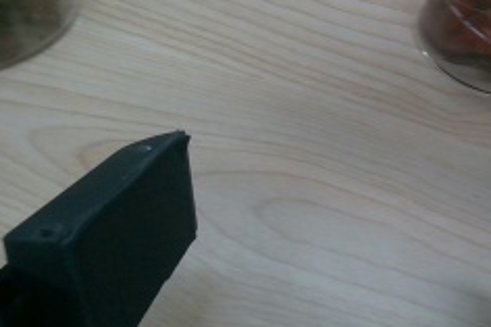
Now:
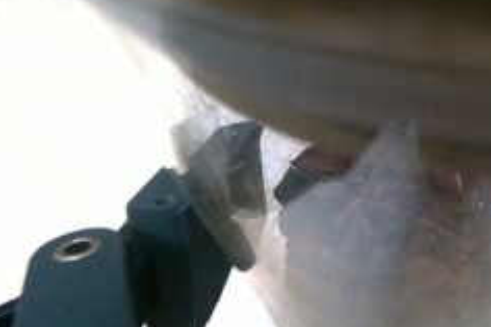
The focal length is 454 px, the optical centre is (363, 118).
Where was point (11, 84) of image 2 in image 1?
out of view
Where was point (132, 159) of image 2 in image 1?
out of view
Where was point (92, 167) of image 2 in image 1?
out of view
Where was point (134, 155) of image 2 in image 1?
out of view
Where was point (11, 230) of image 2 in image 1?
out of view
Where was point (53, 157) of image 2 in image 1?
out of view
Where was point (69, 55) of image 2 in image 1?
out of view
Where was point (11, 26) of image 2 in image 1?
out of view
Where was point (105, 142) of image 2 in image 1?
out of view
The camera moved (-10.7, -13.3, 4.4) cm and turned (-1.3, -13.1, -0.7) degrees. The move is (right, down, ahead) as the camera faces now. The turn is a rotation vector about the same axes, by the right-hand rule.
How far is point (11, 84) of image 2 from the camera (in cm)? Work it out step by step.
Match in image 1: out of view, so can't triangulate
Estimated depth ~ 21.4 cm
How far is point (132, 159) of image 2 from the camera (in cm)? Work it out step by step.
Match in image 1: out of view, so can't triangulate
Estimated depth ~ 18.7 cm
